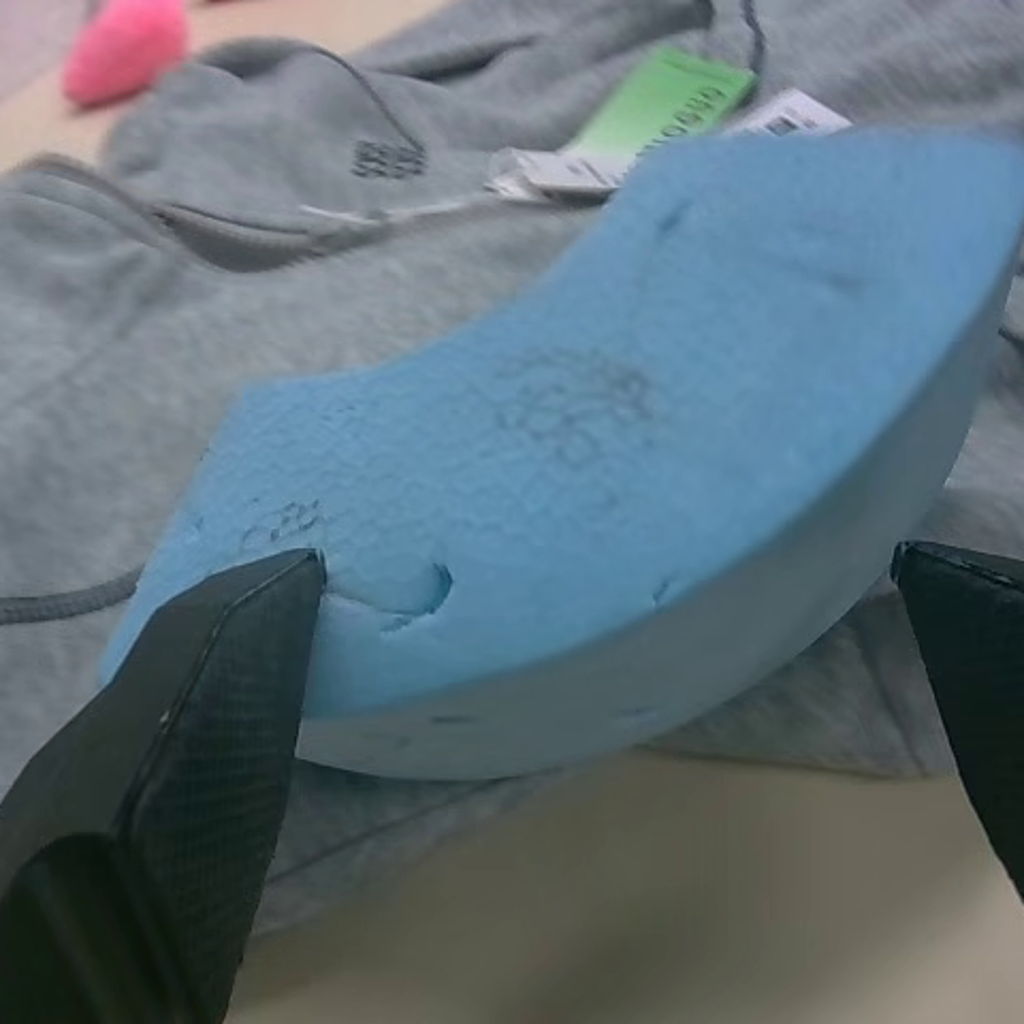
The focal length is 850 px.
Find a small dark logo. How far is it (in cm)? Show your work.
Pixel: (376, 158)
Edges: (355, 158), (425, 165)
Size in pixels = sqrt((425 - 355)^2 + (165 - 158)^2) = 70 px
True size ≈ 2.4 cm
Distance = focal length * true size / size in pixels = 850 * 2.4 / 70 = 29.1 cm
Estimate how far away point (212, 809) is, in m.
0.068
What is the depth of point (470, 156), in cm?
27.4
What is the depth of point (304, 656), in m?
0.090
